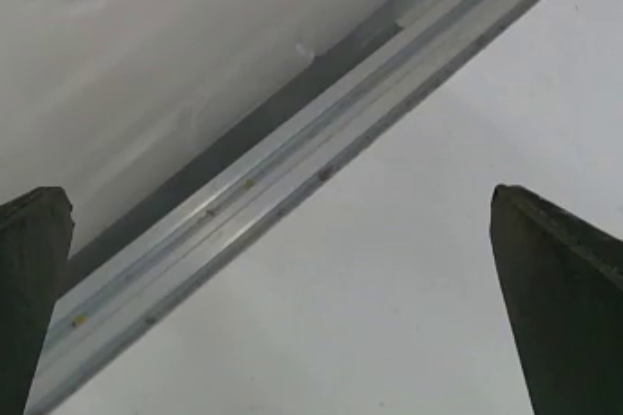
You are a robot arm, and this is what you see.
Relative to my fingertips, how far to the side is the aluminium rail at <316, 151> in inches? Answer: 0.5 in right
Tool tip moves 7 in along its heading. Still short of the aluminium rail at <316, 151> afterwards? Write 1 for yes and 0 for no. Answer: 0
